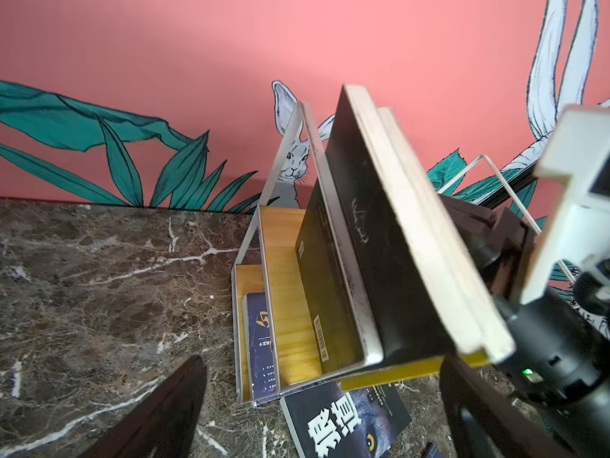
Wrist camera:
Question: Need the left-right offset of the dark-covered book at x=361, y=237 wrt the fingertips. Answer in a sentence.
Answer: I need to move sideways to line up with the dark-covered book at x=361, y=237, and the move is 2.7 cm to the right.

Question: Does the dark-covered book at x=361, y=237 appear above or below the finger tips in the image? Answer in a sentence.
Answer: The dark-covered book at x=361, y=237 appears above the finger tips in the image.

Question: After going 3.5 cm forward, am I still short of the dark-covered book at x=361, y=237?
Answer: yes

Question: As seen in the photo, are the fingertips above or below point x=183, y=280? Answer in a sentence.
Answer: The fingertips appear below point x=183, y=280 in the photo.

